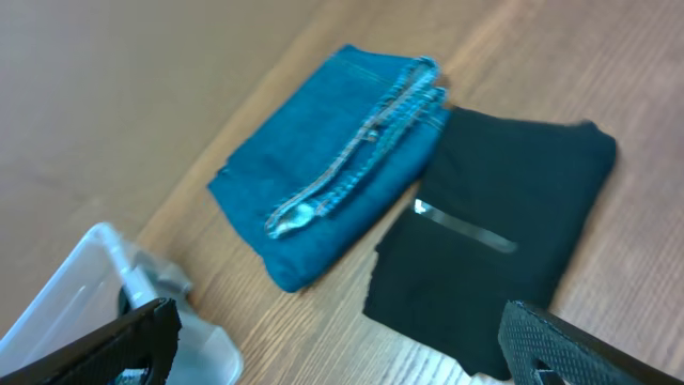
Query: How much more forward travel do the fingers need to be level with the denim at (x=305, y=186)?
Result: 31.3 centimeters.
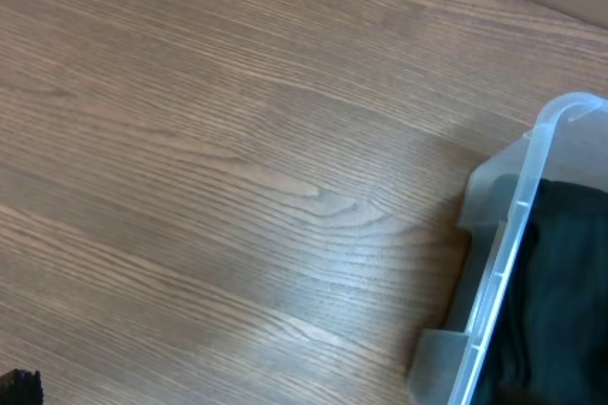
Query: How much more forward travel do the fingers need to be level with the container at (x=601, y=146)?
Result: 27.1 centimeters.
